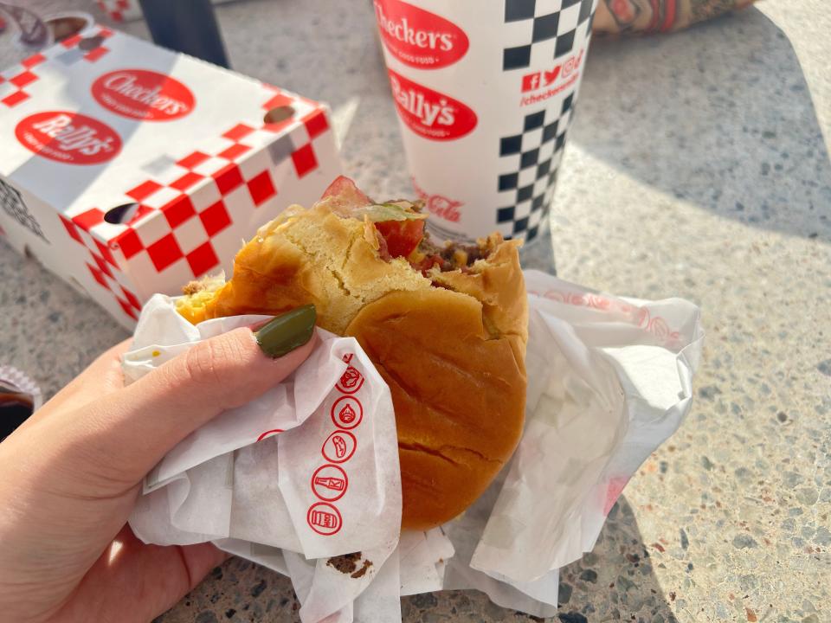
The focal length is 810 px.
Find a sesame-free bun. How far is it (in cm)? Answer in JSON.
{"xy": [404, 343], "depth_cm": 23.2}
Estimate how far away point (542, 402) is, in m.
0.274
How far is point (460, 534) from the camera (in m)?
0.265
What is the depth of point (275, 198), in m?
0.333
